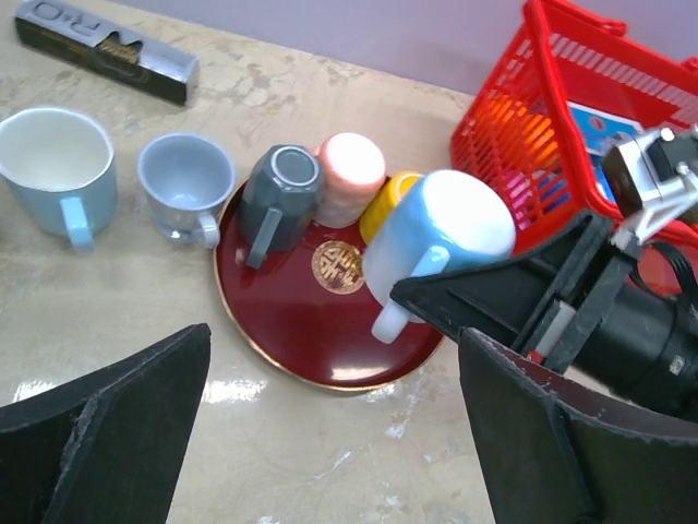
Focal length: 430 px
- Which should be considered closer to the gripper's fingertips, the dark grey mug or the yellow cup?
- The dark grey mug.
- Quick one: in the image, is the red plate at column 307, row 310 down or up from the dark grey mug?
- Down.
- As seen in the frame, on which horizontal side of the red plate at column 307, row 310 are the fingertips?
- Right.
